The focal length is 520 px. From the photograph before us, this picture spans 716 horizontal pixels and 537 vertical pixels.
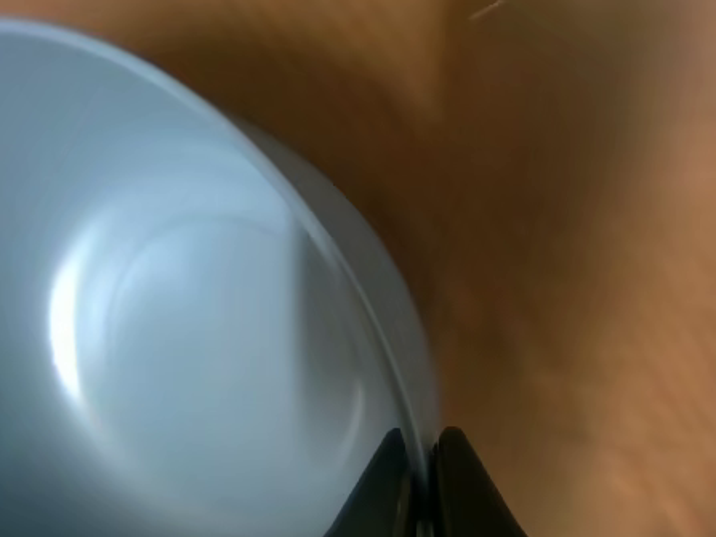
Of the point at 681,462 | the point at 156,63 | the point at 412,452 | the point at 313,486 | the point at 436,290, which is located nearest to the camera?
the point at 412,452

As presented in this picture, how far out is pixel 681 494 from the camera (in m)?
0.252

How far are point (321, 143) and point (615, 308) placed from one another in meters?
0.157

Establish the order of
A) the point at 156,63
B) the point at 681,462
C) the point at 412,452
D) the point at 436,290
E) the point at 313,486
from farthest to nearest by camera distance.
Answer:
the point at 681,462 → the point at 436,290 → the point at 156,63 → the point at 313,486 → the point at 412,452

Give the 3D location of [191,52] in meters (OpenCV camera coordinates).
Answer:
(-0.061, -0.080, 0.199)

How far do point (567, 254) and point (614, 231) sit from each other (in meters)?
0.027

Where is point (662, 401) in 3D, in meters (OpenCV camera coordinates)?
(0.154, 0.067, 0.247)

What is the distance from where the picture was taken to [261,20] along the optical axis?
8.00 inches

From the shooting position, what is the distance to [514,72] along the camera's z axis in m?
0.223

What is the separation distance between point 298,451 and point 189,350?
40 mm

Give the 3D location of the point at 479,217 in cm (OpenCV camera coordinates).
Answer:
(5.4, -2.2, 22.3)

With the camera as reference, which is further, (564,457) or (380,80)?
(564,457)

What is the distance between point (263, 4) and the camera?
0.203 meters

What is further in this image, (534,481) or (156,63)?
(534,481)

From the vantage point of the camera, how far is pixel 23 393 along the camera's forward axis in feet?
0.465

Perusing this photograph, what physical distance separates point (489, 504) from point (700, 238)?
244 millimetres

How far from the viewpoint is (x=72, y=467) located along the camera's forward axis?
5.66 inches

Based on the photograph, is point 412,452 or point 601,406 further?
point 601,406

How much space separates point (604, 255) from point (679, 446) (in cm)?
11.1

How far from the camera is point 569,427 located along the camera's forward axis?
0.779 feet

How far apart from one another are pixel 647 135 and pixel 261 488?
8.91 inches

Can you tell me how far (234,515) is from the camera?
146 mm

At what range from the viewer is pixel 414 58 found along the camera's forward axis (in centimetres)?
21.4
